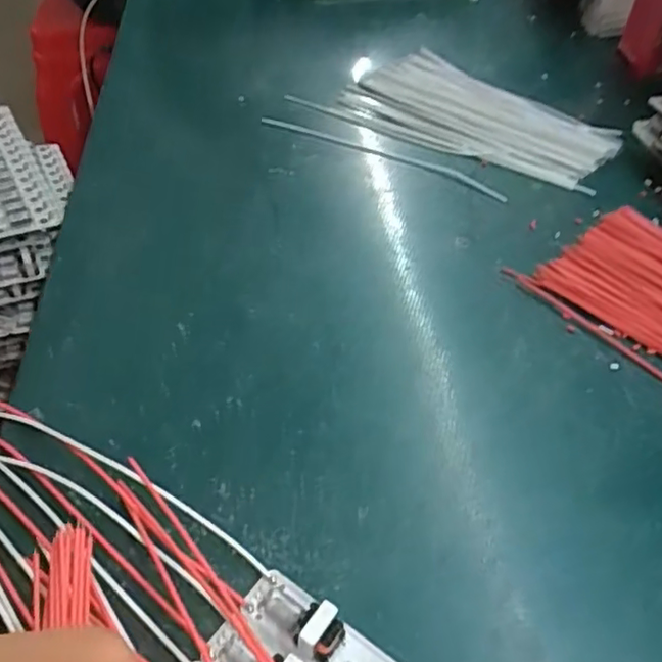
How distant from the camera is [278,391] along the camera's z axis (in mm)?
224

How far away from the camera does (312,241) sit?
28.1 centimetres

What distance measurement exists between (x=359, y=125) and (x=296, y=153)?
42mm

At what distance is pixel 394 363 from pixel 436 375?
0.016 metres

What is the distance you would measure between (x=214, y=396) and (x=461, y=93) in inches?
9.01

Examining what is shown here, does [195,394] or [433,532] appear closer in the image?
[433,532]

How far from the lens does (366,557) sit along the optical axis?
18.3 centimetres

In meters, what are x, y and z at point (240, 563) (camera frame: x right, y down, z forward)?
(-0.026, 0.066, 0.182)

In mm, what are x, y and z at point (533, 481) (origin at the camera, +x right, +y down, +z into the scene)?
(64, 48, 203)

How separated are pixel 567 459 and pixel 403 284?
0.308 feet

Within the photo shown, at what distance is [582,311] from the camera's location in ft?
0.817

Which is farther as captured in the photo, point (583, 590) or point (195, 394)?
point (195, 394)

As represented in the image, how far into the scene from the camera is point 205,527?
0.186 meters

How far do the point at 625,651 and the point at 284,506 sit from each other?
0.101 m

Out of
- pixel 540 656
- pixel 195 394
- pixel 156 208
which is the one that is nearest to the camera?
pixel 540 656

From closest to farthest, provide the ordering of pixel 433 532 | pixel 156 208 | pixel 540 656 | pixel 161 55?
pixel 540 656
pixel 433 532
pixel 156 208
pixel 161 55

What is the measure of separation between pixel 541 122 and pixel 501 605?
0.246 metres

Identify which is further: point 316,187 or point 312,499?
point 316,187

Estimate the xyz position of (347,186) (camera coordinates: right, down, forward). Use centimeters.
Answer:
(0.8, -6.9, 30.3)

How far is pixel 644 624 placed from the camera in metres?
0.176

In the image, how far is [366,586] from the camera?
0.584 feet

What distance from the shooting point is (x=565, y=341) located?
0.242 meters

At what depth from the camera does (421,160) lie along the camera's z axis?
31.9 centimetres
